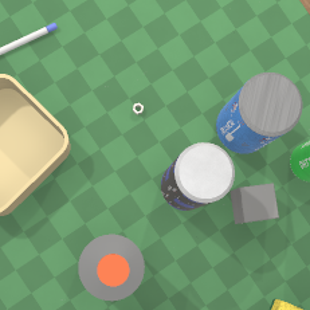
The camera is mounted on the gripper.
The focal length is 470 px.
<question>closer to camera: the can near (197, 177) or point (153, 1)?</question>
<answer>Pretty sure it's the can near (197, 177).</answer>
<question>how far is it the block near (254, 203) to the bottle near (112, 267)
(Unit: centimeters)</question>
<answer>23.6 cm</answer>
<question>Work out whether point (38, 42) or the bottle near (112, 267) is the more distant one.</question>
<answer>Looks like point (38, 42).</answer>
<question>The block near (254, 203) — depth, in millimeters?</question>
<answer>That's 593 mm.</answer>
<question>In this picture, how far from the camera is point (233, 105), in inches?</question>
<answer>Its depth is about 22.3 in.</answer>
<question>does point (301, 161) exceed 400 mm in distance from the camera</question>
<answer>yep</answer>
